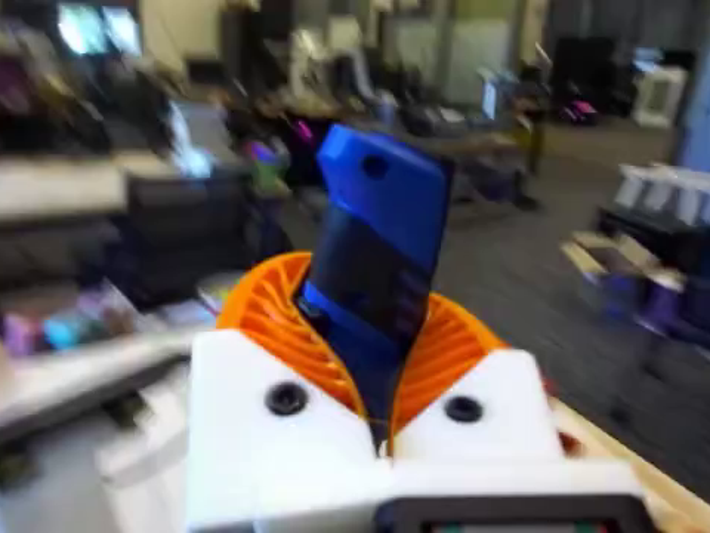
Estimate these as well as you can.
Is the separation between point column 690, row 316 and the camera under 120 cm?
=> No.
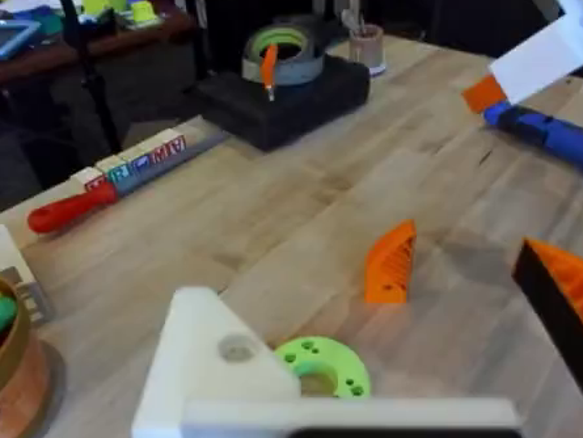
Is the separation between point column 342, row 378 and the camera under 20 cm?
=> No.
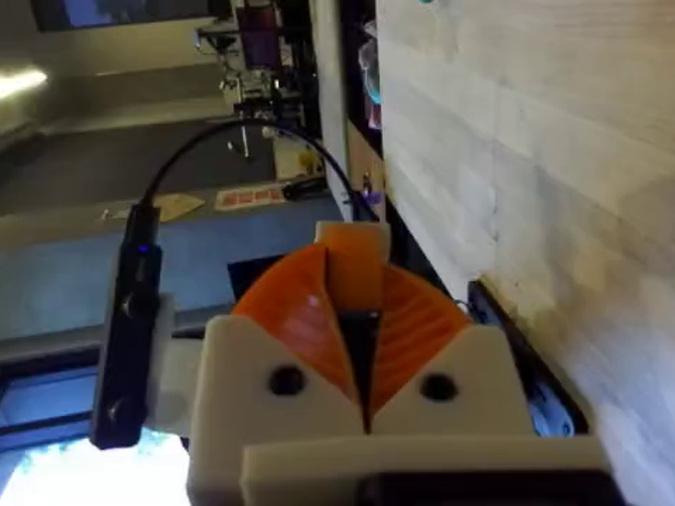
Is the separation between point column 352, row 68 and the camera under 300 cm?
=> Yes.
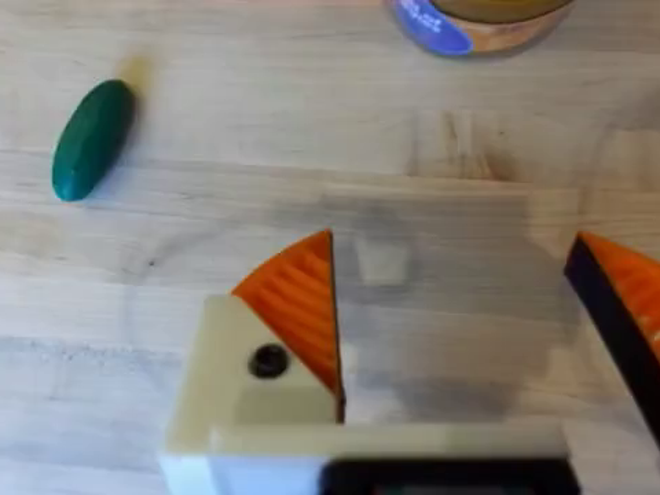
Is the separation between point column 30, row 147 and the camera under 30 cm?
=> No.
